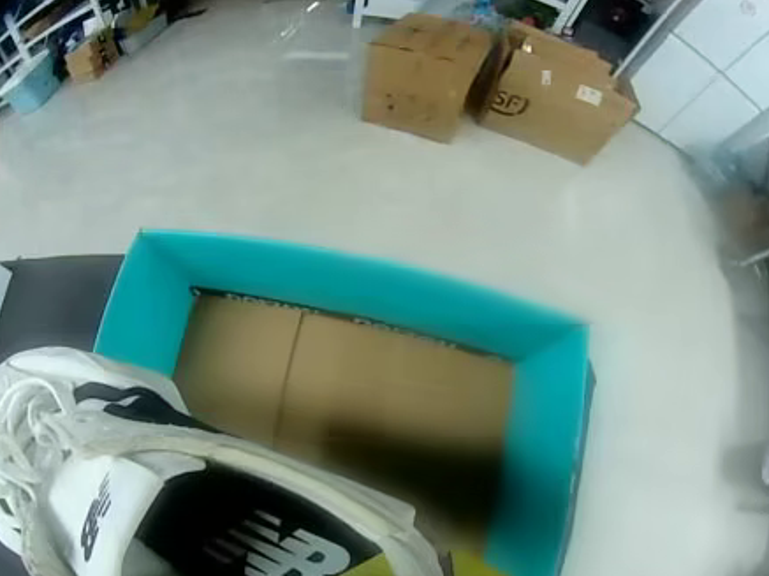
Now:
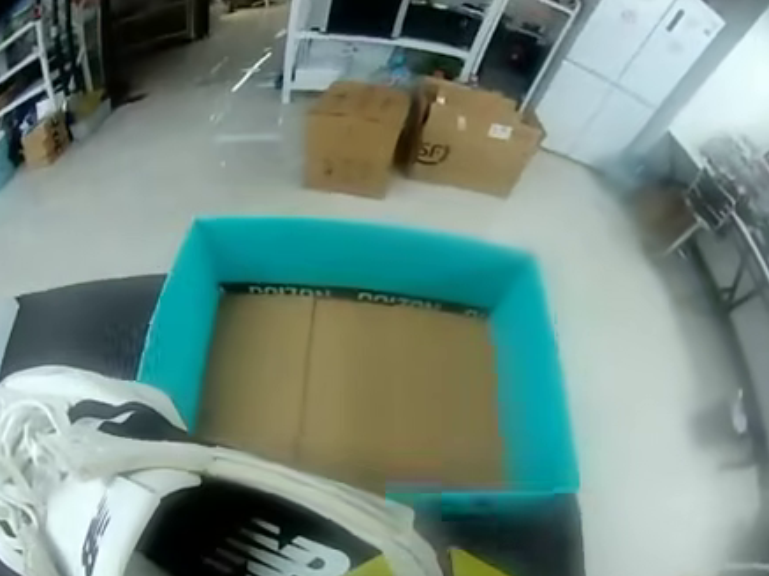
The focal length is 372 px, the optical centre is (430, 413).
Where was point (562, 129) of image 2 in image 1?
[657, 104]
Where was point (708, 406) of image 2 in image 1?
[742, 443]
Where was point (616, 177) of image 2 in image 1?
[707, 169]
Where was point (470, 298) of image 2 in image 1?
[494, 347]
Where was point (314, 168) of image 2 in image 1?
[373, 102]
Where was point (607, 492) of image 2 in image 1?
[617, 508]
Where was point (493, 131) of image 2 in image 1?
[581, 92]
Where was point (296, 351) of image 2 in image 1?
[270, 383]
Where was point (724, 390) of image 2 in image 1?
[763, 432]
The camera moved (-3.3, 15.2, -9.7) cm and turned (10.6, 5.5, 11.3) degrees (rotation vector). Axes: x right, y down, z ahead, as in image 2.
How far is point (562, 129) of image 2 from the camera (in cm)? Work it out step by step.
In image 1: (657, 104)
Lens distortion: too large to triangulate
Depth by eye ≈ 199.9 cm
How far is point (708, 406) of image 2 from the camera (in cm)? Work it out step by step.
In image 1: (742, 443)
Lens distortion: too large to triangulate
Depth by eye ≈ 175.8 cm
